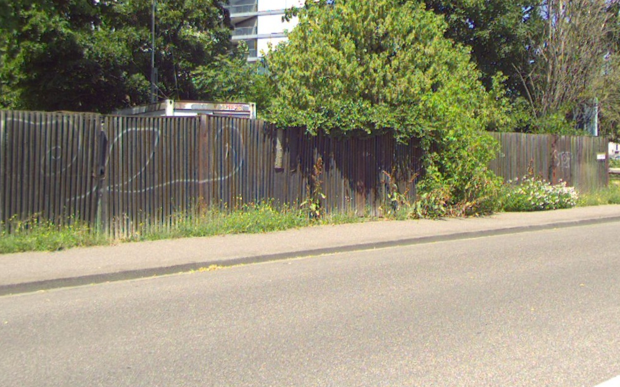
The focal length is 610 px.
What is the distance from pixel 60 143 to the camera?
30.2 feet

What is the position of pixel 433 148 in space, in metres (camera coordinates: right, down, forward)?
(3.04, -1.10, 15.16)

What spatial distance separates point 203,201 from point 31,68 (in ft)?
69.4

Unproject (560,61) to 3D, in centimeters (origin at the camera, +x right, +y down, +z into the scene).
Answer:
(838, -427, 2050)

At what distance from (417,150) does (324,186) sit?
2.95m

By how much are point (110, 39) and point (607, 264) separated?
2324cm

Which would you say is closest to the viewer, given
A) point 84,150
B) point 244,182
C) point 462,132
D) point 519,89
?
point 84,150

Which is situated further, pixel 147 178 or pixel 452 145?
pixel 452 145

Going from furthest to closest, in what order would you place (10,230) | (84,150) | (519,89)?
(519,89)
(84,150)
(10,230)

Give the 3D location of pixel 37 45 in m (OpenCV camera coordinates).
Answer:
(-12.05, -6.27, 25.89)

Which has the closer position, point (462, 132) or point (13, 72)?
point (462, 132)

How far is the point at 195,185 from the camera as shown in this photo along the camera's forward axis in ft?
35.9

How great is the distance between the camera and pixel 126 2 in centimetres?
2705

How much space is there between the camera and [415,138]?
14382 mm

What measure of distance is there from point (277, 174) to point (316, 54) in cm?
640

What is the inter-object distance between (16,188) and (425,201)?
28.2 feet

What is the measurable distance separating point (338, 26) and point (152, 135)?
10002mm

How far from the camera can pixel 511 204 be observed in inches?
635

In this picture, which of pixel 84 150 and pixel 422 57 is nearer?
pixel 84 150

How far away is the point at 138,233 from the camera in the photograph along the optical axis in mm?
9865

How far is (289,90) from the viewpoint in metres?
17.3

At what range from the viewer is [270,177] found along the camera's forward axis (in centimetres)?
1208

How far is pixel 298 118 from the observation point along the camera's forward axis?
11.8 metres
